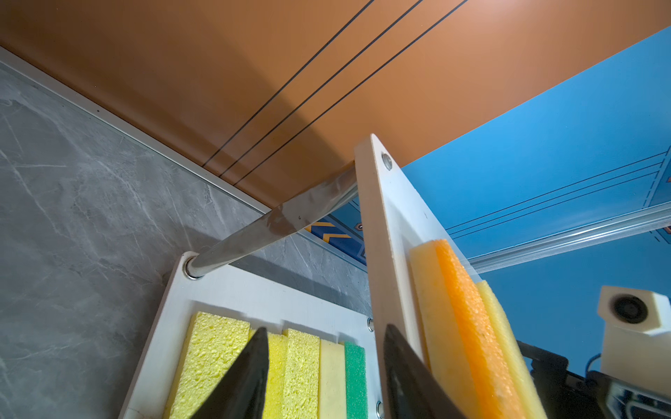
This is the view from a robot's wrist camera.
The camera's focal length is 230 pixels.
Report the point-to-point distance between the point at (473, 117) and the point at (454, 207).
[A] 27.7 centimeters
[B] 58.8 centimeters
Answer:
A
checking depth order, the point at (125, 336) or the point at (154, 277) nearer the camera?
[A] the point at (154, 277)
[B] the point at (125, 336)
Answer:
B
How much greater is the camera distance to the point at (386, 50) than to the point at (166, 367)?
[A] 7.2 centimeters
[B] 15.3 centimeters
Answer:
A
